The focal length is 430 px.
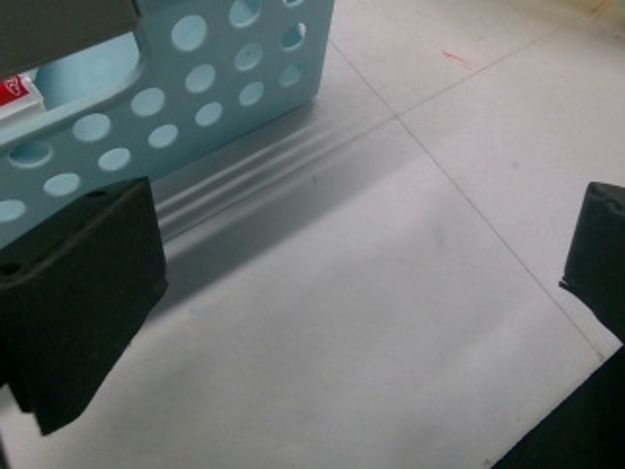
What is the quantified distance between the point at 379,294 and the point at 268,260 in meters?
0.037

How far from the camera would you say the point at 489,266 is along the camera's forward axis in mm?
140

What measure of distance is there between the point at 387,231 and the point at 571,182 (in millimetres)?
76

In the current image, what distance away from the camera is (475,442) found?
0.119 metres

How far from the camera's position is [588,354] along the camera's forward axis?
0.130 m

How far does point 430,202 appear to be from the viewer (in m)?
0.148

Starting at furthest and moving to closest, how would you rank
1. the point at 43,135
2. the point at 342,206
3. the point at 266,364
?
1. the point at 342,206
2. the point at 266,364
3. the point at 43,135

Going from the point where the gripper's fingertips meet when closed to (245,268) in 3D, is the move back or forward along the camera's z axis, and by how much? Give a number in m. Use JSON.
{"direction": "forward", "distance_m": 0.029}

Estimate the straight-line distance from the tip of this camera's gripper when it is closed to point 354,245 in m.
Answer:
0.035

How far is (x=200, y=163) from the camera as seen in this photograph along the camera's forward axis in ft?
0.493

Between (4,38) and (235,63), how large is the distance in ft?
0.198

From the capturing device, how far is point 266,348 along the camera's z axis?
0.127 metres

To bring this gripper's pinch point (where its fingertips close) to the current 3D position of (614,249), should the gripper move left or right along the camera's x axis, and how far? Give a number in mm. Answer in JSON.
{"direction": "right", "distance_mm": 41}

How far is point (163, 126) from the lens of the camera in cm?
12.4

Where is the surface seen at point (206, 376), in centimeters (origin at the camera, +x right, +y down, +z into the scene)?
(-3.0, 4.1, 12.3)

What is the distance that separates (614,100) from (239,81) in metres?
0.158

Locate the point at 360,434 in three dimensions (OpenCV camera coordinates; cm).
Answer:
(1.4, 5.6, 11.8)

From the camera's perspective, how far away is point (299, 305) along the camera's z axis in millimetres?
132

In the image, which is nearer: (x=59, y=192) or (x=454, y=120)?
(x=59, y=192)

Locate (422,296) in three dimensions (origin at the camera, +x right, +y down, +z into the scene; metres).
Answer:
(0.036, 0.020, 0.135)

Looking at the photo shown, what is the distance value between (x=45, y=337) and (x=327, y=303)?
0.272 ft

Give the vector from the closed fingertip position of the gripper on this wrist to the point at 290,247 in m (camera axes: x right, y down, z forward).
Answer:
(-0.018, 0.009, 0.032)

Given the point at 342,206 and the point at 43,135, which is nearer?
the point at 43,135

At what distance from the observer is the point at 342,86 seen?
0.547 feet

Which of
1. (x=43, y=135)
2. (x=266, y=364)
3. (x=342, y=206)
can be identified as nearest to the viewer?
(x=43, y=135)

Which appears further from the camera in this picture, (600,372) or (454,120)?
(454,120)
